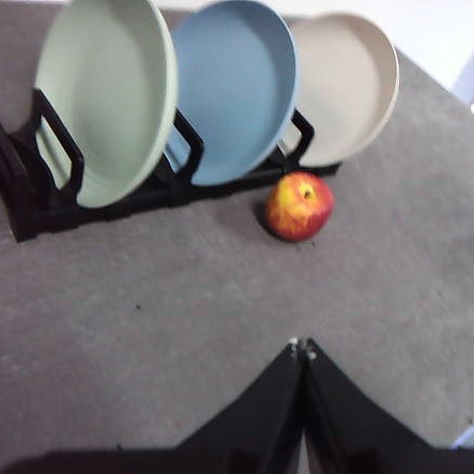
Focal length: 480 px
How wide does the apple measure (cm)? 7 cm
